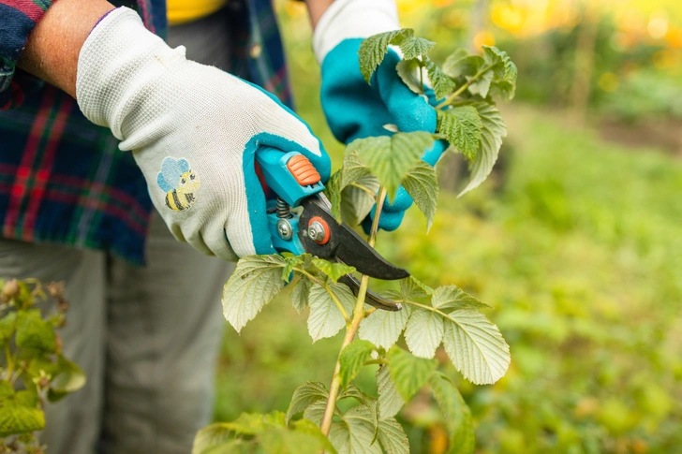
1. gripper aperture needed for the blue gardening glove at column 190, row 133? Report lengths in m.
0.100
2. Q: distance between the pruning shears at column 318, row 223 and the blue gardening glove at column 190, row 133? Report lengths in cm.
11.3
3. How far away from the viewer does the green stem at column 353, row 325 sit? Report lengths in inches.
22.3
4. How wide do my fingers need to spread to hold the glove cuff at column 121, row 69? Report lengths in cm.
8.0
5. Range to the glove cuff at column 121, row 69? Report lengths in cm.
59.6
